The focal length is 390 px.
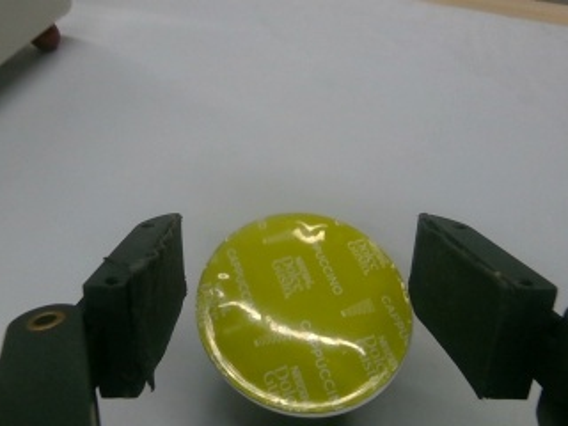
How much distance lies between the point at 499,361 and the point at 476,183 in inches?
4.74

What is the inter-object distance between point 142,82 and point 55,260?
11.0 centimetres

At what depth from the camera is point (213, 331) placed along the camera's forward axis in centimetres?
9.2

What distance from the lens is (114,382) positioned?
6.9 centimetres

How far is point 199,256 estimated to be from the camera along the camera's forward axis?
143 millimetres

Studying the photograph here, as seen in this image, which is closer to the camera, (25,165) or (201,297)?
(201,297)

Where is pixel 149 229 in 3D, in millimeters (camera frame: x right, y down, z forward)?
(-31, 4, 88)

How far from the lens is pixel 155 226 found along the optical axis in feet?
0.292

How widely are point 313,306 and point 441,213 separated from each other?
0.093 meters

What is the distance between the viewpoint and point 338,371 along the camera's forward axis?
0.087 meters

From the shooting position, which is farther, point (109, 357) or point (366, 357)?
point (366, 357)

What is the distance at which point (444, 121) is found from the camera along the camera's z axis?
200mm

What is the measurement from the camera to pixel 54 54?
0.215 m

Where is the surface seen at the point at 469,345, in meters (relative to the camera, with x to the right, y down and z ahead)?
(0.036, 0.026, 0.078)

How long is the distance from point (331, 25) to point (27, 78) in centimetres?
18.4

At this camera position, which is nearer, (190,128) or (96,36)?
(190,128)

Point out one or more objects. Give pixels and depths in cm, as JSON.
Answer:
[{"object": "yellow coffee capsule", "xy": [304, 309], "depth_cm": 9.5}]

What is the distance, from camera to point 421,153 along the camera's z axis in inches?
7.27
